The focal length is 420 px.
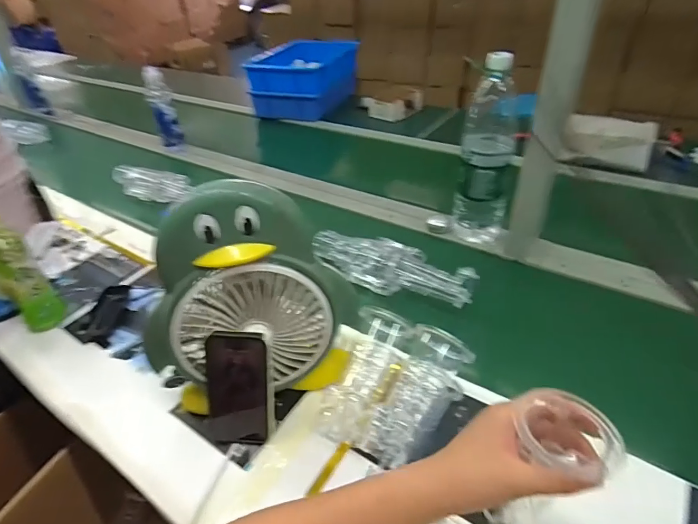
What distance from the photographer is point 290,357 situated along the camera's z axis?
0.539m

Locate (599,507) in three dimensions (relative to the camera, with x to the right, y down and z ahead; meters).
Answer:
(0.249, 0.245, 0.435)

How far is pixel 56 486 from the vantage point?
0.642 meters

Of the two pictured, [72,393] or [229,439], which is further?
[72,393]

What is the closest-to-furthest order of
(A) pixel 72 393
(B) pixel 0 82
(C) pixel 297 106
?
(A) pixel 72 393 → (C) pixel 297 106 → (B) pixel 0 82

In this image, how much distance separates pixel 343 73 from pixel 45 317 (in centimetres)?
117.4

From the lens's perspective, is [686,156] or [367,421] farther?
[686,156]

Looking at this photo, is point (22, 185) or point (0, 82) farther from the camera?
point (0, 82)

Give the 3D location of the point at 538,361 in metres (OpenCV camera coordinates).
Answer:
(0.338, 0.177, 0.775)

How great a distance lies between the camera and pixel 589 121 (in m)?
1.146

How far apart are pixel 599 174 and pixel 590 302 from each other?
1.872 feet

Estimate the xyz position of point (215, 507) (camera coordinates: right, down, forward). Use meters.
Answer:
(-0.148, 0.271, 0.459)

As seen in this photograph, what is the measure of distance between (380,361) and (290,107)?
3.618 feet

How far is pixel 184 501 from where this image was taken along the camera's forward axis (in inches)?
18.24

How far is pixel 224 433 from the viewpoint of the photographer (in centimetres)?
52.7

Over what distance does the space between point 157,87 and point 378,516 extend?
1.228 meters

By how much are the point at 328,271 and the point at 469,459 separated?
254 millimetres

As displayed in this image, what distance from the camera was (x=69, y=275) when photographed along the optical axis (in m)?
0.806

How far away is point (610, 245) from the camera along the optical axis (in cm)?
115.5

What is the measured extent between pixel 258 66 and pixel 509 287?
101.8cm

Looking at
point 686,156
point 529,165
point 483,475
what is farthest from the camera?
point 686,156

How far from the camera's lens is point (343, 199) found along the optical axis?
1026mm

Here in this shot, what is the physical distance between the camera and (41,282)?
64.8 centimetres
